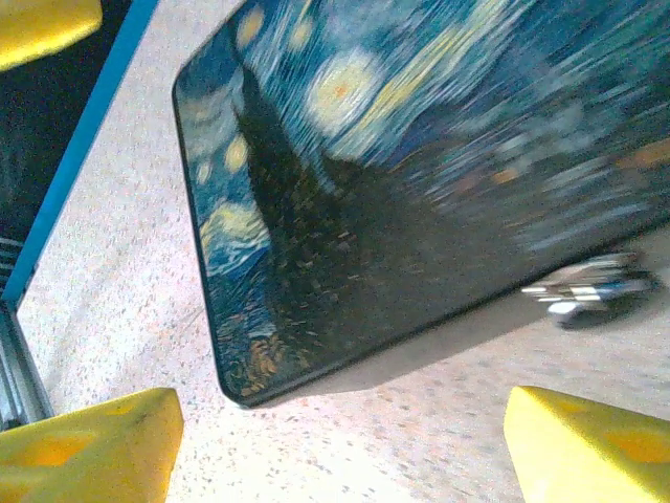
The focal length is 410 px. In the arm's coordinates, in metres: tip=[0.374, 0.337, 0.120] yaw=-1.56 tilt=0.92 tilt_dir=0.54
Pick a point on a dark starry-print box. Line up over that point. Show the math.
Dark starry-print box: at (396, 159)
Spot straight below the gripper: (478, 393)
Error right in the picture: about 0.007 m (measured parallel to the ground, though from here the point appears left of the landing spot)
Error up in the picture: about 0.071 m
Picture right, in the arm's axes = (cos(yaw), sin(yaw)) = (cos(-1.56), sin(-1.56)) = (0.011, -1.000)
Picture up, in the arm's axes = (-sin(yaw), cos(yaw)) = (1.000, 0.011)
Move = error right * picture right + error up * picture up = 0.007 * (0.011, -1.000) + 0.071 * (1.000, 0.011) = (0.071, -0.006) m
Target = tip + move = (0.374, 0.337) + (0.071, -0.006) = (0.445, 0.331) m
Length of the move = sqrt(0.071^2 + (-0.006)^2) = 0.071 m
Lined up before moving (within 0.02 m)? 0.071 >= 0.02, so no
